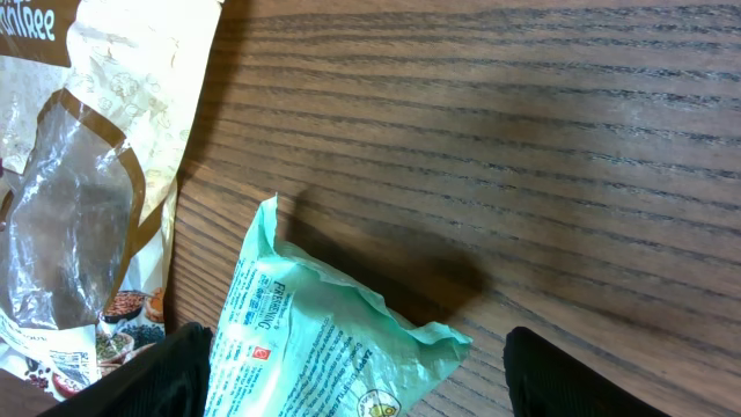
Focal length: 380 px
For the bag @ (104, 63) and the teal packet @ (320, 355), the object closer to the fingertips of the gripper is the teal packet.
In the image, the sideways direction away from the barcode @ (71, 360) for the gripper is right.
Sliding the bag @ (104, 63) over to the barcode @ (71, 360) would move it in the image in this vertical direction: down.
